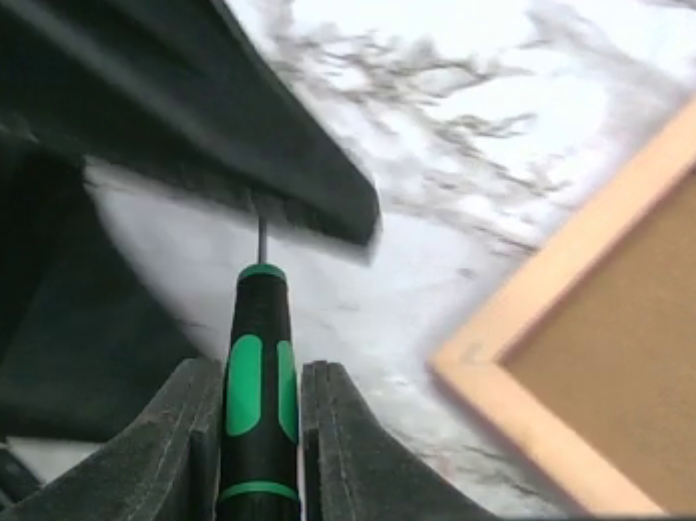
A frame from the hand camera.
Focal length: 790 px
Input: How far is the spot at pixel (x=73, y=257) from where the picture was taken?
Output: The camera is 0.203 m from the spot at pixel (x=73, y=257).
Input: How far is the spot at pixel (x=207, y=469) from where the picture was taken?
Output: The camera is 0.112 m from the spot at pixel (x=207, y=469).
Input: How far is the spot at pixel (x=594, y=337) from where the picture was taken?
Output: The camera is 0.255 m from the spot at pixel (x=594, y=337).
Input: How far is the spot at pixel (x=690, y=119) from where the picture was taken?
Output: The camera is 0.272 m from the spot at pixel (x=690, y=119).
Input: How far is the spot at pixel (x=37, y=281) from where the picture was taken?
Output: The camera is 0.194 m from the spot at pixel (x=37, y=281).
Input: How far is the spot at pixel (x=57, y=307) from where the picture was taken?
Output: The camera is 0.190 m from the spot at pixel (x=57, y=307).
